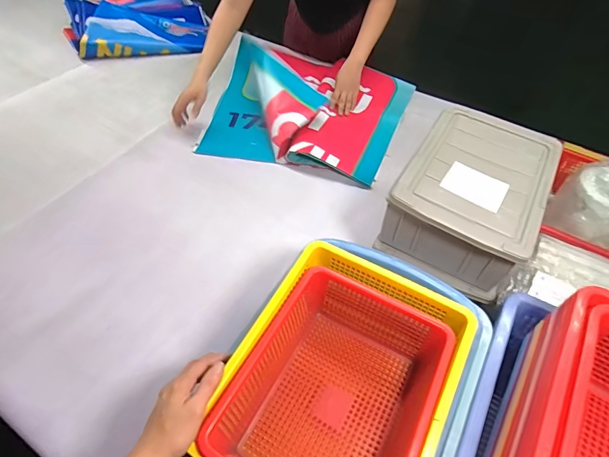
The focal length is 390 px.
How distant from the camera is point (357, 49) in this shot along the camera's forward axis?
3.667 ft

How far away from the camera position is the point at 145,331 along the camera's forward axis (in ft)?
2.230

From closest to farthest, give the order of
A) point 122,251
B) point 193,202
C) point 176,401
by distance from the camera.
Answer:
point 176,401, point 122,251, point 193,202

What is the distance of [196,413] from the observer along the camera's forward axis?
0.403 meters

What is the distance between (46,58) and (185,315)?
1270 mm

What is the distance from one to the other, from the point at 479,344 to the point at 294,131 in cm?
66.5

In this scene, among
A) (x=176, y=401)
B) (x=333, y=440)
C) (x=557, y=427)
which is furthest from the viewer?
(x=333, y=440)

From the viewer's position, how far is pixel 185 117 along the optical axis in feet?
3.500

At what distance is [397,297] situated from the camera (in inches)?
21.19

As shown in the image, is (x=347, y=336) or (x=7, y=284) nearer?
(x=347, y=336)

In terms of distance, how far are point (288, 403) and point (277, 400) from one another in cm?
1.6

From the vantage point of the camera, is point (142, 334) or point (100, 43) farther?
point (100, 43)

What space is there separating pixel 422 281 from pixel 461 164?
23.4cm

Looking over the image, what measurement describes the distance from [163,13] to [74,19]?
0.314 metres

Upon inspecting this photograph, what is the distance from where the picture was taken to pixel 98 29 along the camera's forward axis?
53.05 inches

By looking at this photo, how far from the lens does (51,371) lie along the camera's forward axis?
630mm

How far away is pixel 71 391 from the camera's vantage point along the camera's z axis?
61.0cm

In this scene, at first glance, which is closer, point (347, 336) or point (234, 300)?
point (347, 336)

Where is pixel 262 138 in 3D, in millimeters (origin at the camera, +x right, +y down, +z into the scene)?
(-117, -252, 1083)

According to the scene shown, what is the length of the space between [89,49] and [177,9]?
377mm

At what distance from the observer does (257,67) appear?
1117mm

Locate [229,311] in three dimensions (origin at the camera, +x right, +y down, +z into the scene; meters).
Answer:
(-0.138, 0.153, 0.715)

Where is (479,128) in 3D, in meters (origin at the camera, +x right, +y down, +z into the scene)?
(0.321, -0.184, 0.713)
